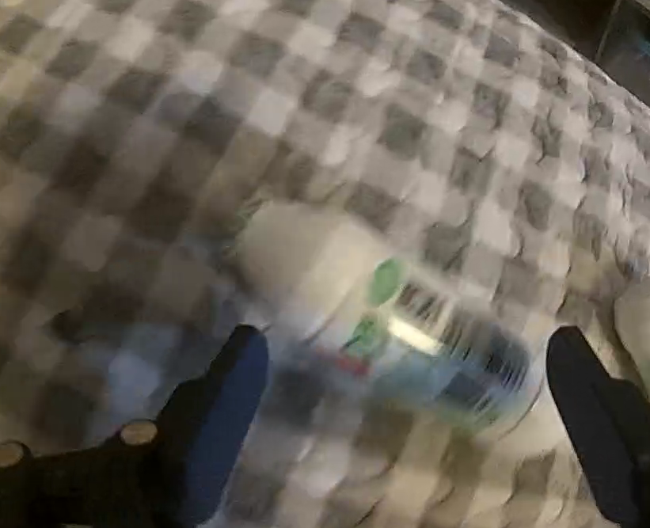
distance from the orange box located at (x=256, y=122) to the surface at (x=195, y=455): no orange box in view
